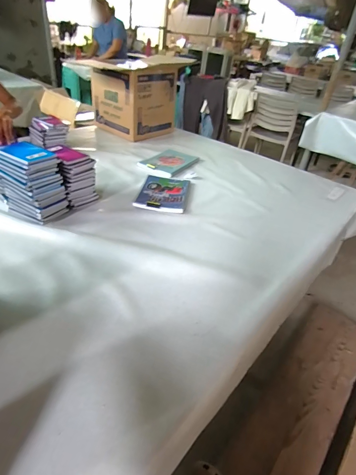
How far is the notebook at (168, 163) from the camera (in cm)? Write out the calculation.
Edge pixels: (137, 164), (199, 158)
Physical size ~ 24.8 cm
Size in the image = sqrt((199 - 137)**2 + (164 - 158)**2) = 62 px
Focal length ~ 300 px
Distance = focal length * physical size / size in the image = 300 * 24.8 / 62 = 120.0 cm
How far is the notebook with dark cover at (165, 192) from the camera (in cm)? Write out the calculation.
Edge pixels: (139, 191), (188, 198)
Physical size ~ 16.3 cm
Size in the image = sqrt((188 - 139)**2 + (198 - 191)**2) = 49 px
Distance = focal length * physical size / size in the image = 300 * 16.3 / 49 = 99.8 cm
